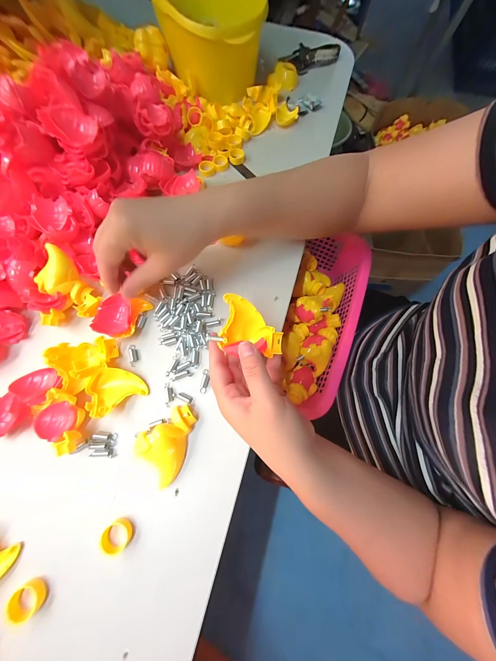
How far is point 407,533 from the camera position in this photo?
8.16 inches

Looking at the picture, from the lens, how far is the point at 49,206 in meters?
0.272

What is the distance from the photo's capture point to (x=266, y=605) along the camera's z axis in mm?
886

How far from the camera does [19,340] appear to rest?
10.90 inches

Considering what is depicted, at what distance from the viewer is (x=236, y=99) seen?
511mm

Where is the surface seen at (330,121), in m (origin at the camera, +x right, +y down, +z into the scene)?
(0.160, -0.403, 0.429)

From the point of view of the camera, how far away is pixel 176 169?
0.368 metres

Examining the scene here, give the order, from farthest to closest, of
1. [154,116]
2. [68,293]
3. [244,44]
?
[244,44]
[154,116]
[68,293]

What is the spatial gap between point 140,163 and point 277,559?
4.930ft

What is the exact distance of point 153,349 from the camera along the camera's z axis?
28.0cm

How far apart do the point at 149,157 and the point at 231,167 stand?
0.132 metres

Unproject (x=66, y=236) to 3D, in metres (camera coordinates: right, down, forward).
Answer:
(-0.223, -0.116, 0.274)

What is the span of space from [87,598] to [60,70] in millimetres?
553

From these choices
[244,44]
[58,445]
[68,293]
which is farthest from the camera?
[244,44]

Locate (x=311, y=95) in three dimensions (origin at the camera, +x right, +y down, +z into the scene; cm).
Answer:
(12.0, -44.5, 42.0)

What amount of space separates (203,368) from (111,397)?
10.9cm

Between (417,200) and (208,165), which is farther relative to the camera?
(208,165)

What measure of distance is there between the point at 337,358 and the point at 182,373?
24.8cm

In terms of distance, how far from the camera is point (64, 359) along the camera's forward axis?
253 millimetres

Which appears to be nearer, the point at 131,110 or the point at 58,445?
the point at 58,445

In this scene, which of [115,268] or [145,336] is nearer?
[115,268]

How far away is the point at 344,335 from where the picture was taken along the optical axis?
14.90 inches

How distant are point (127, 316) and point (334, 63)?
0.654m
